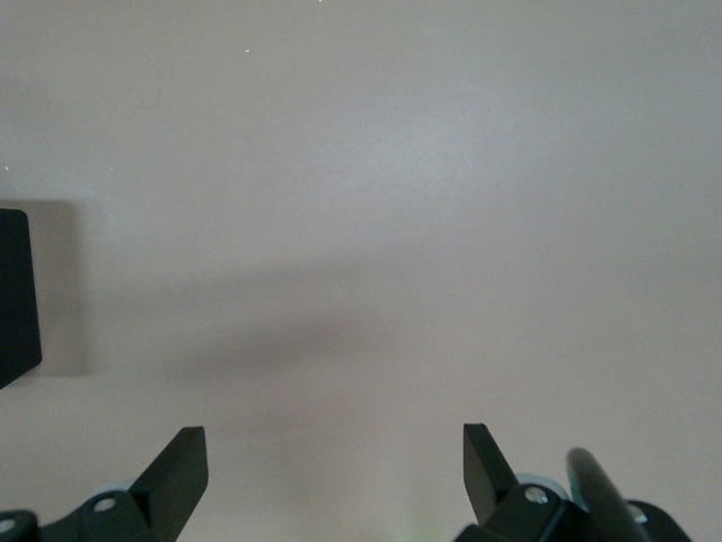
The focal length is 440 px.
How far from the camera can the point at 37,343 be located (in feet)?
2.01

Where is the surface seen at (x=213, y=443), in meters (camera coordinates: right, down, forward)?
(-0.224, 0.254, 0.649)

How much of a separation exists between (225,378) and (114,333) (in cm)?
17.1

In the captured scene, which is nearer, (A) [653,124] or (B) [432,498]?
(A) [653,124]

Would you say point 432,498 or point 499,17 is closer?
point 499,17

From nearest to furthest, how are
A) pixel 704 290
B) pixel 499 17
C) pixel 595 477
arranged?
pixel 595 477 → pixel 499 17 → pixel 704 290

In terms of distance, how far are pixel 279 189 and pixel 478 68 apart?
30.7 cm

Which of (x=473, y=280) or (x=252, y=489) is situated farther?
(x=252, y=489)

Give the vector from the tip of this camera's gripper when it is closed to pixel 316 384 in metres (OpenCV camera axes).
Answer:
(-0.058, 0.103, 0.471)

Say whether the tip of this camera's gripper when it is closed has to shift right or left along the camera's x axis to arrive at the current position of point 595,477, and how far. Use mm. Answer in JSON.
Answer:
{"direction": "right", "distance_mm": 87}

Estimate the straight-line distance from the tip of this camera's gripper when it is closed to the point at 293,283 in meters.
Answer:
0.46

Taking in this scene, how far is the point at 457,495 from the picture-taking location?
0.66 meters

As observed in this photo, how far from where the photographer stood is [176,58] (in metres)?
0.57

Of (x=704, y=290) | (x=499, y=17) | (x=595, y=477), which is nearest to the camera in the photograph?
(x=595, y=477)

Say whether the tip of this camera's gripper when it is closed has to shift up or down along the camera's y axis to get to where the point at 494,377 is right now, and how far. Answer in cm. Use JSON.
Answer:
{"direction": "down", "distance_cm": 9.2}

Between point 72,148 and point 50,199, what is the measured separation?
0.255ft

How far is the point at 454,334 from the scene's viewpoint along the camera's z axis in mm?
623

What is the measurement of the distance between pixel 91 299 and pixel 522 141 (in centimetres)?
63.8

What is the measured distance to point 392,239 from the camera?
1.975 feet

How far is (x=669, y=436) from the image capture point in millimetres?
645

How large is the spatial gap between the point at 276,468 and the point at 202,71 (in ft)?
1.87

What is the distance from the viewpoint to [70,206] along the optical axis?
0.60 m

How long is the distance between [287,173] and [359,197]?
102mm

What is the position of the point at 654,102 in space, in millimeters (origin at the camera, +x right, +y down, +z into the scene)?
(385, -226, 572)

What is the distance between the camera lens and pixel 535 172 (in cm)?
58.7

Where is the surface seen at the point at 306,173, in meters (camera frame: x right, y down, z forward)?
(-0.078, -0.134, 0.589)

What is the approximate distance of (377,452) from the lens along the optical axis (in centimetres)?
65.1
